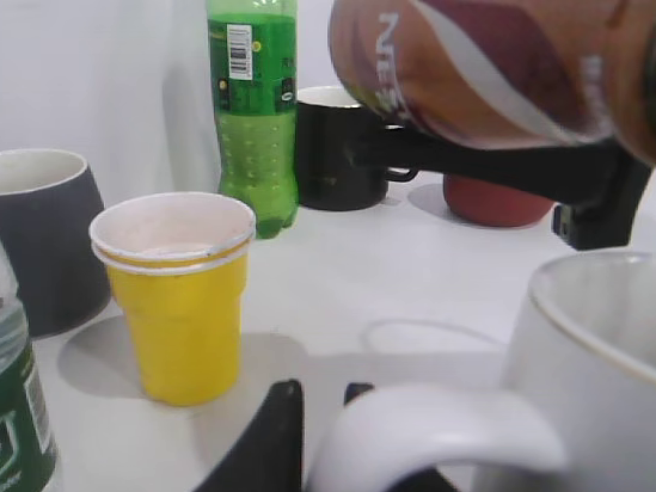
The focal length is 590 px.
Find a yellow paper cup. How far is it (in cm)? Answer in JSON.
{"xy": [178, 300], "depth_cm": 24.2}
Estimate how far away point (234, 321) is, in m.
0.27
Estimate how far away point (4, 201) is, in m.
0.28
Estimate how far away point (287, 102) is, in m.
0.40
